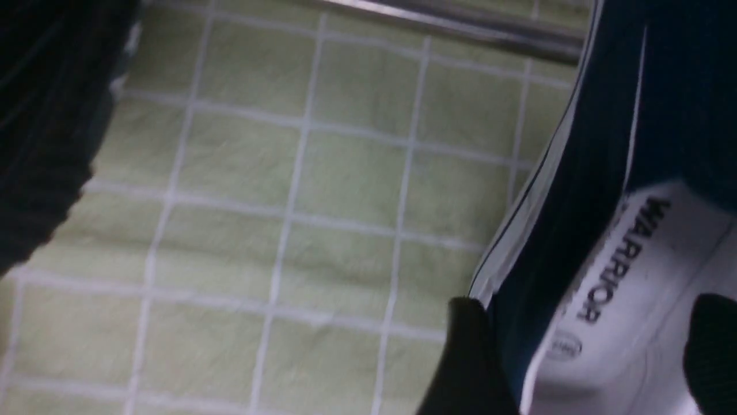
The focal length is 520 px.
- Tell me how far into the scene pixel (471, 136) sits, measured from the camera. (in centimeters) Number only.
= 23.0
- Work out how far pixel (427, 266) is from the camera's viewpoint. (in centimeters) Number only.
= 22.1
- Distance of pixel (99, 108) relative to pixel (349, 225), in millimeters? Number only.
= 106
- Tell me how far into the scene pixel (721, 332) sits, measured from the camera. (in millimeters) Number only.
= 102
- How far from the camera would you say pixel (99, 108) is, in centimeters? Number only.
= 14.6
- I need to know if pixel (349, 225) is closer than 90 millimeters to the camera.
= Nope.
